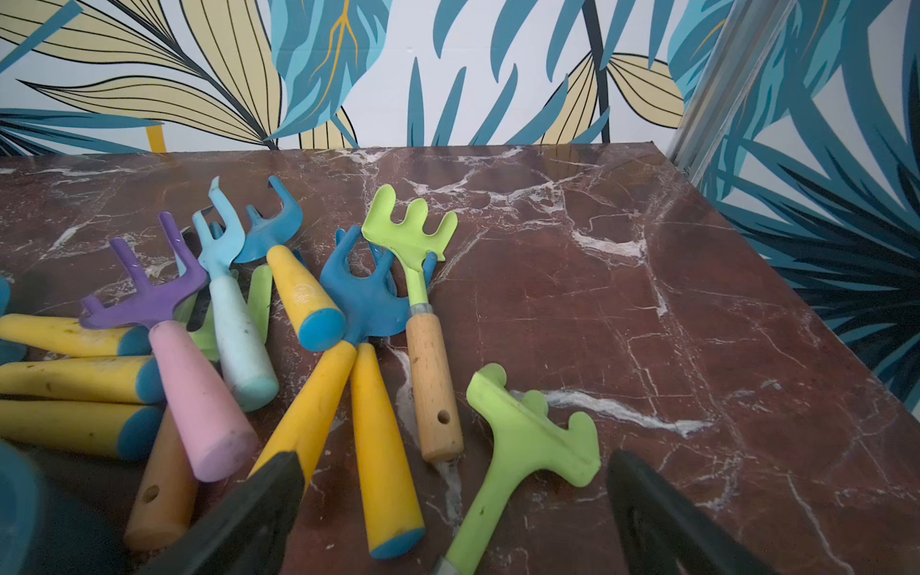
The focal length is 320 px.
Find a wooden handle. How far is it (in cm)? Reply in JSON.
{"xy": [436, 402], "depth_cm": 18.0}
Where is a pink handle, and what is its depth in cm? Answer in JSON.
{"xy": [215, 430], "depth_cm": 14.9}
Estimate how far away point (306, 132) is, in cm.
41.3
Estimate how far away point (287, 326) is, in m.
0.242
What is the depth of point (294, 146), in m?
0.425
